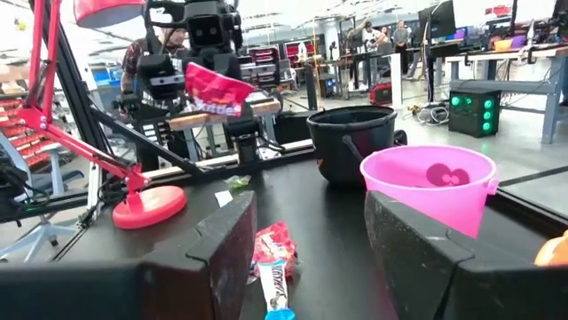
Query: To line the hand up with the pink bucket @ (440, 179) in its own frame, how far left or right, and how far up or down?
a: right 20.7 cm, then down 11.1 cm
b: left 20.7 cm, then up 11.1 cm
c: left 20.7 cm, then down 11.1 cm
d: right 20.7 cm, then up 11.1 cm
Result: a
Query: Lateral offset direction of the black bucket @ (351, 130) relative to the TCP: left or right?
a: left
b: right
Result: b
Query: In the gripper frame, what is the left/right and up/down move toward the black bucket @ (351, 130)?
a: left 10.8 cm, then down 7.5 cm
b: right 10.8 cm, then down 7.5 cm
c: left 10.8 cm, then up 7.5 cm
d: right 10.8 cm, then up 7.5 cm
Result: b
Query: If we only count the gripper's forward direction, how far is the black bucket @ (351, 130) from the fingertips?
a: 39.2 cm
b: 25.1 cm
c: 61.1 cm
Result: a
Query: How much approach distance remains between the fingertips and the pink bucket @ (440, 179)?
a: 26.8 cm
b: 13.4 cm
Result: a
